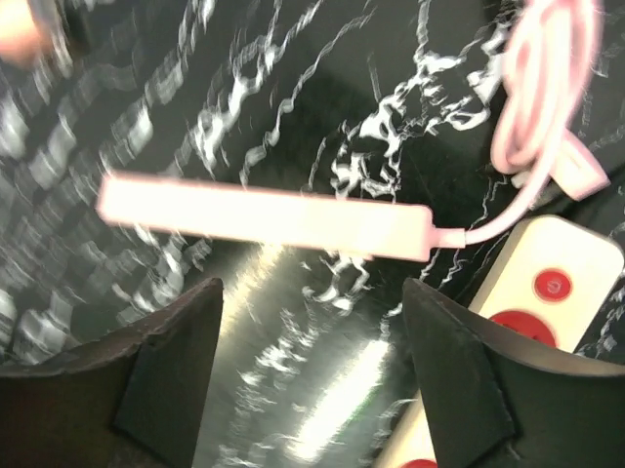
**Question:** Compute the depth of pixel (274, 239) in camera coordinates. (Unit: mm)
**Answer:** about 210 mm

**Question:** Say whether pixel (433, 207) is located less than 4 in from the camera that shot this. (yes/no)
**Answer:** no

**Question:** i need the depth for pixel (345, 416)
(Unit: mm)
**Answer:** about 238 mm

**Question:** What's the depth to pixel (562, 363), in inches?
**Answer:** about 2.7 in

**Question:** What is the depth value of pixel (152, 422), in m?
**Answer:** about 0.087 m

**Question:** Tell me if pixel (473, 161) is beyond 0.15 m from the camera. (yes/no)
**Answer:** yes

